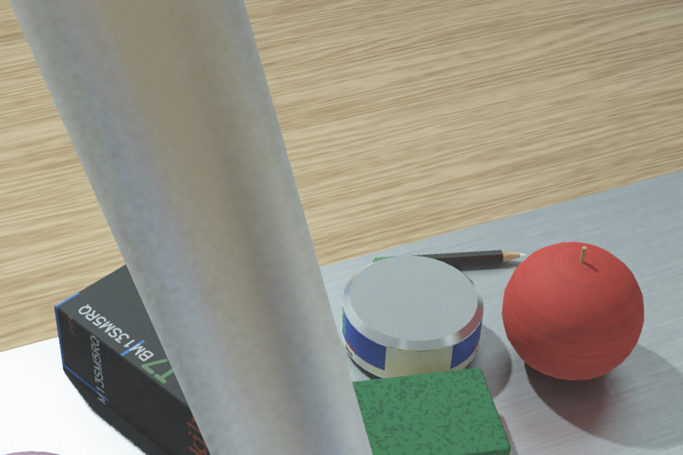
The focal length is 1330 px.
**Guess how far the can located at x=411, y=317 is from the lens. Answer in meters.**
0.786 meters

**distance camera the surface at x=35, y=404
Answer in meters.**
0.769 meters

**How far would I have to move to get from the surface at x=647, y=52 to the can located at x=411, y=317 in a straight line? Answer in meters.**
1.877 meters

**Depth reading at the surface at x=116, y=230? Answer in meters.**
0.341 meters

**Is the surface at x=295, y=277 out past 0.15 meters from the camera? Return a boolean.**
True

